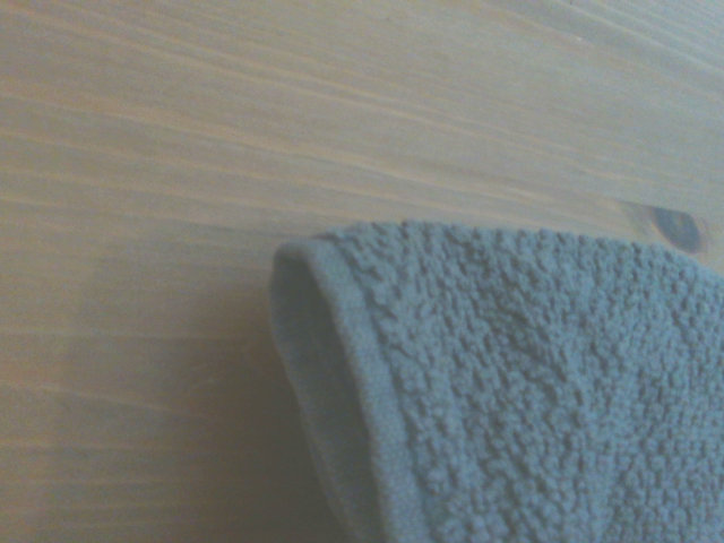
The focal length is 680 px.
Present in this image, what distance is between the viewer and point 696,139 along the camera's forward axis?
243mm

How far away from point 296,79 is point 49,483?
0.317 feet

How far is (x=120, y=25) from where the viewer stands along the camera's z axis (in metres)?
0.14

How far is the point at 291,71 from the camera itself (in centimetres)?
15.5

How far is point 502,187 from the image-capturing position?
184 millimetres

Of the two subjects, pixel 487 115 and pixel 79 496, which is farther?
pixel 487 115

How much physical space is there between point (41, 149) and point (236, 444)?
0.06 metres

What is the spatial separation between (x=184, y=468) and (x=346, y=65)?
9.9 centimetres

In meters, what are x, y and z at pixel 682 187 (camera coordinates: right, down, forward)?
(0.108, -0.031, 0.231)

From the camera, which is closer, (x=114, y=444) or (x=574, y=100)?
(x=114, y=444)

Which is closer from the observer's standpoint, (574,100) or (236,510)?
(236,510)

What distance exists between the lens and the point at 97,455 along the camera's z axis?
11.6 cm

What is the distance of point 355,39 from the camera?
167 millimetres

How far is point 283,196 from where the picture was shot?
14.7 centimetres

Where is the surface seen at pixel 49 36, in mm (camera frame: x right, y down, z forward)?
(-57, -45, 127)

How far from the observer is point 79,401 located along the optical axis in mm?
117

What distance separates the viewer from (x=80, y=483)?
0.374 ft

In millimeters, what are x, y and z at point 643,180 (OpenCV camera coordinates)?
(90, -32, 220)

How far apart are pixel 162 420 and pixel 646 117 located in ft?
0.61

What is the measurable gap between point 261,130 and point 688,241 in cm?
15.2

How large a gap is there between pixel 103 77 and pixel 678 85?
7.84 inches
